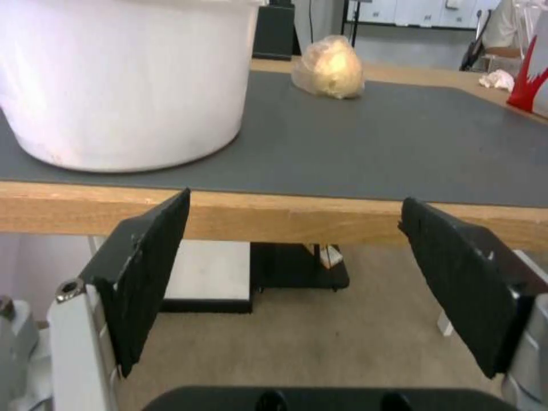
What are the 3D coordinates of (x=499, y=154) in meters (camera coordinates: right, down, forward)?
(0.256, -0.044, 0.306)

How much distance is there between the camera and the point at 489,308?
3.22 inches

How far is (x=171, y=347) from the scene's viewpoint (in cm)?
102.5

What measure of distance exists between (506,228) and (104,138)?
0.31 meters

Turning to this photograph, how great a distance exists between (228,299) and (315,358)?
38.8cm

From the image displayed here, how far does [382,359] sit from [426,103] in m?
0.82

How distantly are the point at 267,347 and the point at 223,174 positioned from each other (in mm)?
922

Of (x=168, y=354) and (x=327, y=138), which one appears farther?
(x=168, y=354)

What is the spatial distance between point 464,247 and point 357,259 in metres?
1.43

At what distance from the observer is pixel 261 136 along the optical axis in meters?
0.29

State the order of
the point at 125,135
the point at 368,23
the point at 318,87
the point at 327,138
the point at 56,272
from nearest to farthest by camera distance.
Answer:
the point at 125,135
the point at 327,138
the point at 318,87
the point at 56,272
the point at 368,23

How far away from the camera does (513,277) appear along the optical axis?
0.08 metres

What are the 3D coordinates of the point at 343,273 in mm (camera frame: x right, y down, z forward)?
(323, 224, 1247)

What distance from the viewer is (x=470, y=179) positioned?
0.832 feet

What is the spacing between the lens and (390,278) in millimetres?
1361

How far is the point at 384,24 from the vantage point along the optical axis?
2658mm

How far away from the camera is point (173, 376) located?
0.94 m

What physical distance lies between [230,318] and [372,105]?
0.91 meters

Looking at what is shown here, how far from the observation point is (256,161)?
24.4 centimetres

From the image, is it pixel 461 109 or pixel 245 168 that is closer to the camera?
pixel 245 168

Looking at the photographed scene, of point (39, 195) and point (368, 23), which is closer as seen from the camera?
point (39, 195)

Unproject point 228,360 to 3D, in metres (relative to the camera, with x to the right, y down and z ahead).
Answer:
(-0.155, 0.413, 0.997)

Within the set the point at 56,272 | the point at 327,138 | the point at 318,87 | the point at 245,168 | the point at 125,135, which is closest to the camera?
the point at 125,135
